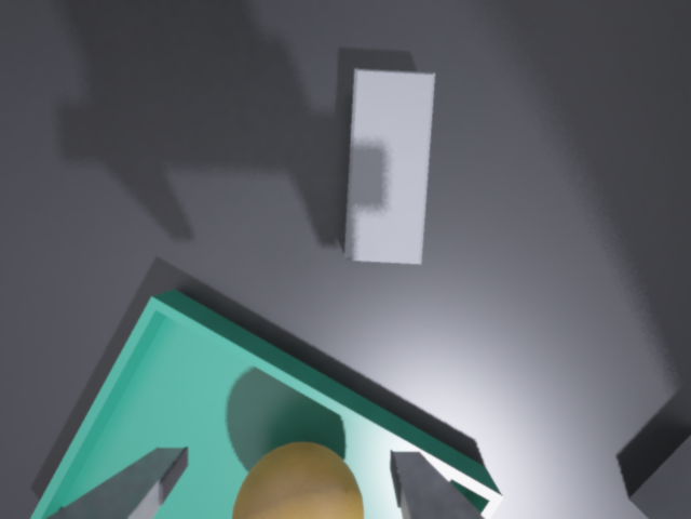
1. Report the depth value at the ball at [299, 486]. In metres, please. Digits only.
0.130
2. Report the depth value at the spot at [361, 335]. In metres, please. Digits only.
0.168
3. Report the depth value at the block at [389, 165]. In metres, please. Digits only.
0.141
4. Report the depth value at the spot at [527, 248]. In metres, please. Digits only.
0.164
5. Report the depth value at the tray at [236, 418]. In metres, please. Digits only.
0.169
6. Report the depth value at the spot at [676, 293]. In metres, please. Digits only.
0.165
